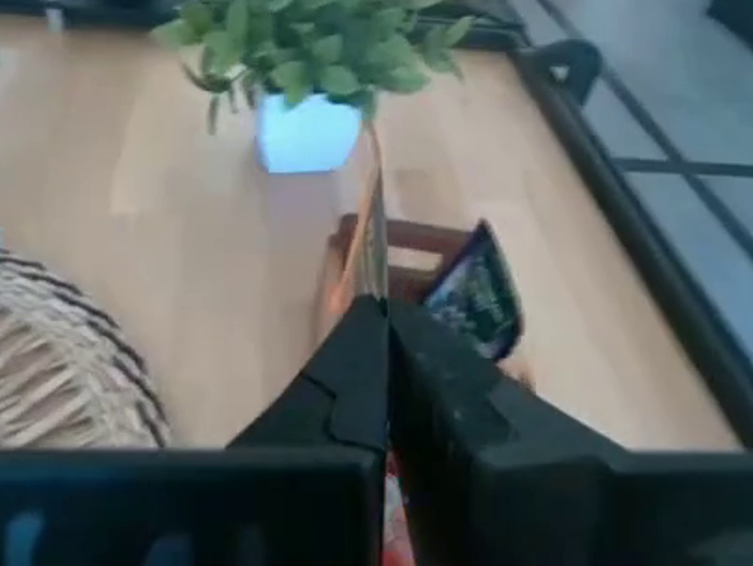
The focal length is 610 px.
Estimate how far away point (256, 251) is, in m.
0.36
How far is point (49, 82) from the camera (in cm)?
45.3
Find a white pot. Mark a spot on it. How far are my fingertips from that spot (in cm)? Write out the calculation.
Where the fingertips would meet: pixel (369, 331), depth ≈ 10.9 cm
White pot: pixel (306, 136), depth ≈ 39.1 cm
Ahead = object depth - fingertip depth = 39.1 - 10.9 = 28.2 cm
Right of the fingertips ≈ -1.3 cm
Down from the fingertips ≈ -7.8 cm
Straight-line distance = √(ahead² + right² + down²) = √(28.2² + (-1.3)² + (-7.8)²) = 29.3 cm
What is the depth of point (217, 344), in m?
0.31
